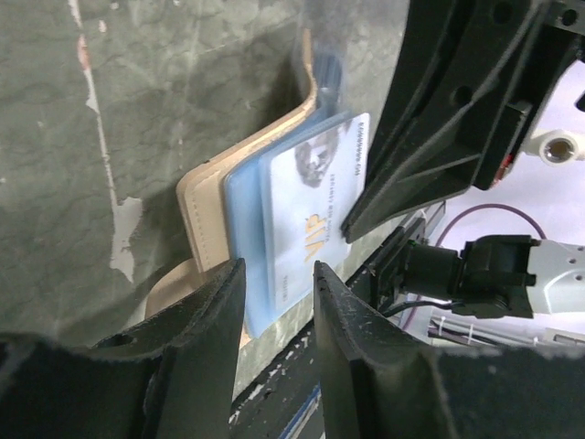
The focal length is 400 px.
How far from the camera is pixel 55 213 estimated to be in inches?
4.96

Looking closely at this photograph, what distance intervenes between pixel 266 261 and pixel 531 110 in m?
0.142

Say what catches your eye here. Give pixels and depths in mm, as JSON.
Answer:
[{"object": "pale credit card", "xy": [311, 197], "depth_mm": 160}]

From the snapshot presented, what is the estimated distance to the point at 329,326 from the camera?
0.296ft

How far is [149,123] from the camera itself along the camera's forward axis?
152mm

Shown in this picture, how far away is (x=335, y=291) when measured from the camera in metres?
0.108

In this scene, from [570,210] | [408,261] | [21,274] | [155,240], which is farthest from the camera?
[570,210]

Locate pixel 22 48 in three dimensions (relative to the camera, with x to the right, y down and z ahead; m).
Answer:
(-0.077, -0.049, 0.112)

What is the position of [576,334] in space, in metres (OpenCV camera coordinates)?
(0.524, 0.212, 0.716)

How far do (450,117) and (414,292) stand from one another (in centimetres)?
34.7

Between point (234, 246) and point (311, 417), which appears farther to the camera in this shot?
point (311, 417)

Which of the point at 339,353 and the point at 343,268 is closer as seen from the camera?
the point at 339,353

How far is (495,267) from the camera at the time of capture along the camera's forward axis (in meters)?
0.411

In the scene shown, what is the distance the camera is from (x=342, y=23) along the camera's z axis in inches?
10.92

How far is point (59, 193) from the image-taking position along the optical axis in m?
0.126

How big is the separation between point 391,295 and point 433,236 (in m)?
0.269

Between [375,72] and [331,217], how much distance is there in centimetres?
21.8

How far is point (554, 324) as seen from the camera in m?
0.732
